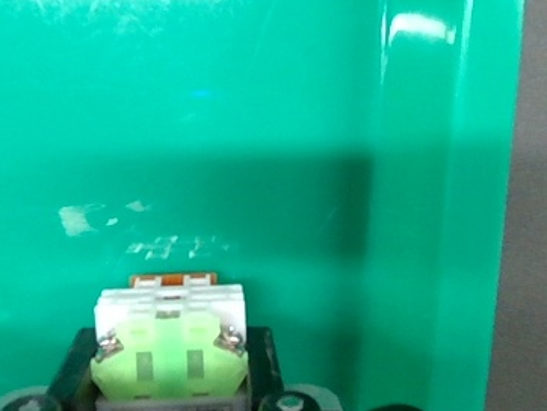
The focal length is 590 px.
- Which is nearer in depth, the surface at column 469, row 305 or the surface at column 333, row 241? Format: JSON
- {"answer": "surface at column 469, row 305"}
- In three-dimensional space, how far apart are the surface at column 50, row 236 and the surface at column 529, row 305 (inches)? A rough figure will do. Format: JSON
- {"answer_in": 6}
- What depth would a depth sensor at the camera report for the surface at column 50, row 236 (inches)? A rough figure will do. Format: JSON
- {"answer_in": 6}
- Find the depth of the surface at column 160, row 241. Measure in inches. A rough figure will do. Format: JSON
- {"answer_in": 7}
